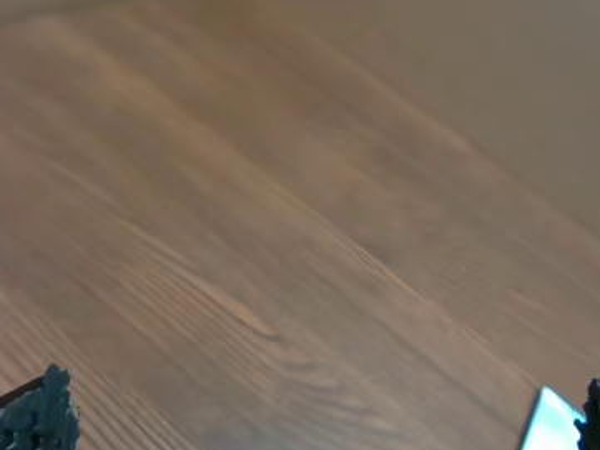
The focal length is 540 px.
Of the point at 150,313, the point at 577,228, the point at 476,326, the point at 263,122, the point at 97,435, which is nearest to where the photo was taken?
the point at 97,435

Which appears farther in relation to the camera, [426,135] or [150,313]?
[426,135]

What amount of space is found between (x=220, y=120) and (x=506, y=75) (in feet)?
1.454

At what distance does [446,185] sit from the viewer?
0.749 meters

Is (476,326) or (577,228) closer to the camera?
(476,326)

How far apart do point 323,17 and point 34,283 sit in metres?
0.658

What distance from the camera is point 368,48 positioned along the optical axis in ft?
2.900

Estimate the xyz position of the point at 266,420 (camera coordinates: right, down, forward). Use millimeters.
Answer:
(-25, 153, 427)

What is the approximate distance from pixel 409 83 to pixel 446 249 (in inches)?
13.57

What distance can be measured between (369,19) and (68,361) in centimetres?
68.8

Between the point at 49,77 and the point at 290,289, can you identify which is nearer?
the point at 290,289

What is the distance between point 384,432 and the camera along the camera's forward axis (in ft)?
1.501

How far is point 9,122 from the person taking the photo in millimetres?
525

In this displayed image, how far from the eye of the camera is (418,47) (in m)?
0.841

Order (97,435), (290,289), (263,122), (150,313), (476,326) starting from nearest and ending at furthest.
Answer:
(97,435) → (150,313) → (290,289) → (476,326) → (263,122)

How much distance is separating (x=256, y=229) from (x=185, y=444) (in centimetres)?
22.6

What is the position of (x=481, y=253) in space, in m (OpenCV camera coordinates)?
(0.232, 0.036, 0.677)

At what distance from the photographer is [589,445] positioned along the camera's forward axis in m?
0.092

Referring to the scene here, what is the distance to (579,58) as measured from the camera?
735 millimetres

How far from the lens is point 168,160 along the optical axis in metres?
0.573

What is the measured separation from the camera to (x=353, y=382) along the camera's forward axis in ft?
1.568

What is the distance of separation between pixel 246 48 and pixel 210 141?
0.755 feet

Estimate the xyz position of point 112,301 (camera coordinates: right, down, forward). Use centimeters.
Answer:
(-15.0, 6.1, 44.5)
